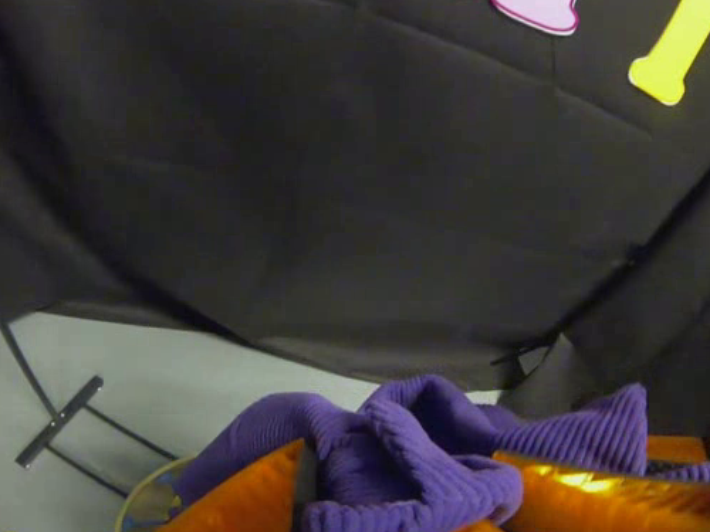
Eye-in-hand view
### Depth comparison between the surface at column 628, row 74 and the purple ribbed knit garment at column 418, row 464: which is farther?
the surface at column 628, row 74

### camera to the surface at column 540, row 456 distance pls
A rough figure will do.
about 12 centimeters

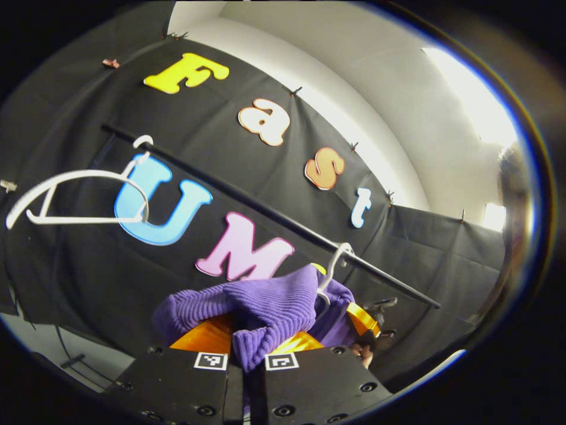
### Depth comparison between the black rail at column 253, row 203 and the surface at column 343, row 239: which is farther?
the surface at column 343, row 239

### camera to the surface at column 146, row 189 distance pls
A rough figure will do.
about 49 centimeters

